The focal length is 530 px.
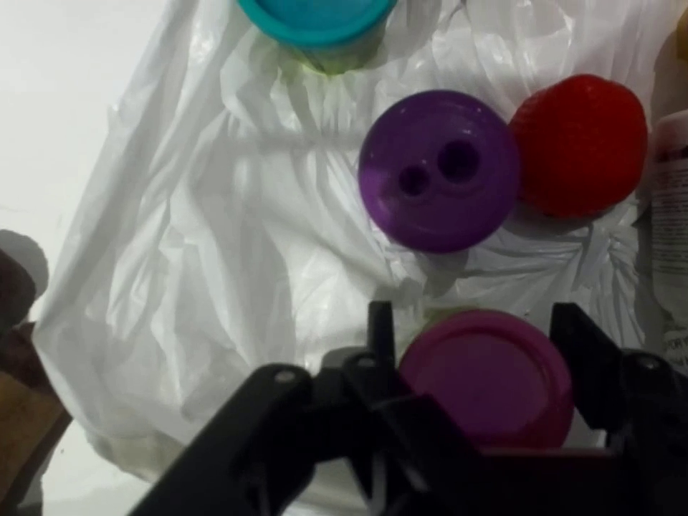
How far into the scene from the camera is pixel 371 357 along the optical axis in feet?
0.410

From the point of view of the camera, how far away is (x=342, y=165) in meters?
0.189

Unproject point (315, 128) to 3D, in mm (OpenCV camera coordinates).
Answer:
(-10, -46, 186)

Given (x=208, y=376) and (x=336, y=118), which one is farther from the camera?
(x=336, y=118)

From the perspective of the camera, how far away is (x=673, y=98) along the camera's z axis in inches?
7.16

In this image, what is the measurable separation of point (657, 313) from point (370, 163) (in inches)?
4.80

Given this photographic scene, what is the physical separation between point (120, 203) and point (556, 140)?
0.133 m

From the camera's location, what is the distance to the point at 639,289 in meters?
0.183

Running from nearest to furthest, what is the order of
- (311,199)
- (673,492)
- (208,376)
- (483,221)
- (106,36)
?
(673,492) < (483,221) < (208,376) < (311,199) < (106,36)

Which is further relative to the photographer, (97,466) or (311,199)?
(97,466)

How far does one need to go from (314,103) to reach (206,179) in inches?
1.92

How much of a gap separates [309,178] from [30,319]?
0.126m

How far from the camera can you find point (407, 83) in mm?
189

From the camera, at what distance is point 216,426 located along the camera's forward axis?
4.00 inches

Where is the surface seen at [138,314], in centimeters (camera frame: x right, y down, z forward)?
(-6.5, 1.8, 17.3)

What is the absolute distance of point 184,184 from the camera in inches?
6.66

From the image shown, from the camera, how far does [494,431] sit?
0.447ft

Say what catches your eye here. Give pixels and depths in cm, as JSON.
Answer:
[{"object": "magenta-lidded tub", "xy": [491, 376], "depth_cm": 14.0}, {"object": "purple pot", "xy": [437, 173], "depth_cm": 14.0}]
